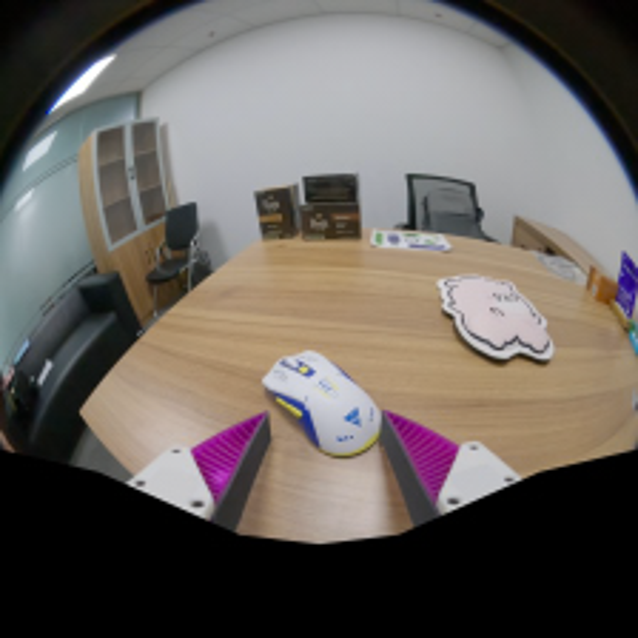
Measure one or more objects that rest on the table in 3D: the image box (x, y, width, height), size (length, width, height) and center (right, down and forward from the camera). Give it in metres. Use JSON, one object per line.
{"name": "white computer mouse", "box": [262, 350, 120, 106], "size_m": [0.108, 0.055, 0.039], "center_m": [0.002, 0.072, 0.206]}

